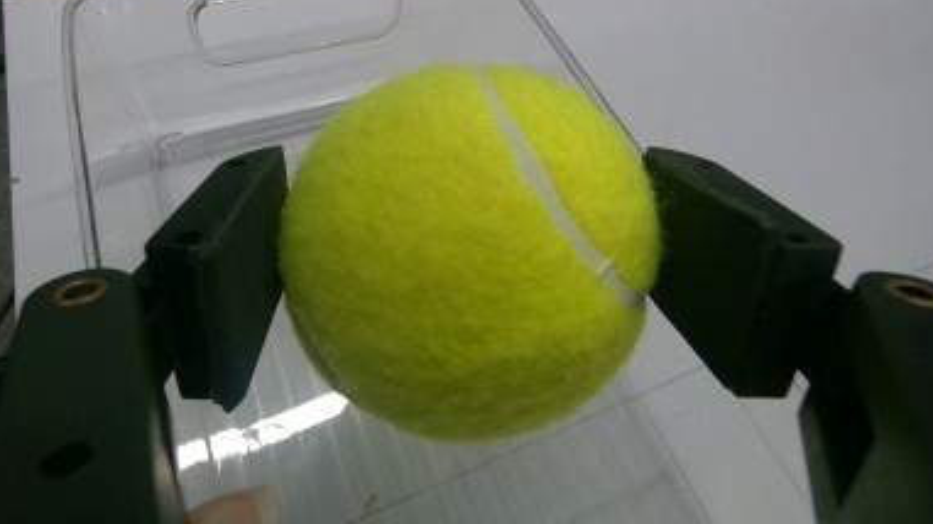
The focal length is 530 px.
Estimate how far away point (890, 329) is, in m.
0.065
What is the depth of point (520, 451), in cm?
18.7
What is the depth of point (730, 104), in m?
0.296
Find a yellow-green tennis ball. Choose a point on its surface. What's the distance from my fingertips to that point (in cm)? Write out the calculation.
Where the fingertips would meet: pixel (451, 207), depth: about 10.8 cm
Yellow-green tennis ball: pixel (468, 233), depth: about 7.8 cm
Forward = object depth - fingertip depth = 7.8 - 10.8 = -3.0 cm
Right of the fingertips: about 0.1 cm
Down from the fingertips: about 0.5 cm
Total distance = sqrt(forward^2 + right^2 + down^2) = sqrt((-3.0)^2 + 0.1^2 + 0.5^2) = 3.0 cm
